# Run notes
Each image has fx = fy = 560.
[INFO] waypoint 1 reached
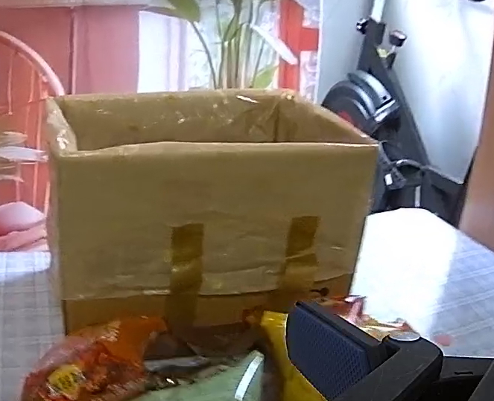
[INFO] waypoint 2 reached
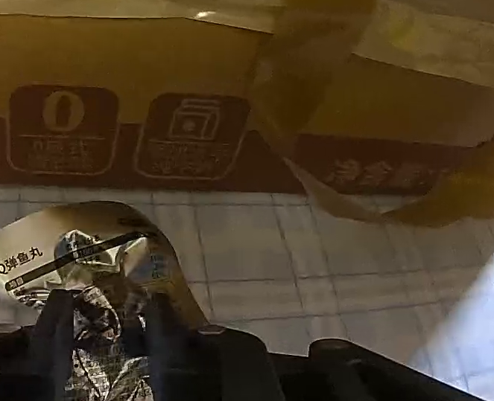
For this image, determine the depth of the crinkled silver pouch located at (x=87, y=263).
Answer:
15.9 centimeters
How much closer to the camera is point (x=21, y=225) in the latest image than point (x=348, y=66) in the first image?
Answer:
179.4 centimeters
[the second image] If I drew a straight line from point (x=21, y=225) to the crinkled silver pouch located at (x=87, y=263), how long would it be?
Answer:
3.1 centimeters
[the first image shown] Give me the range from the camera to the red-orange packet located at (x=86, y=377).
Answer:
37.9 centimeters
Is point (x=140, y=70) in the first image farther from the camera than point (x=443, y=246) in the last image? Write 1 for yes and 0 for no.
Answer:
1
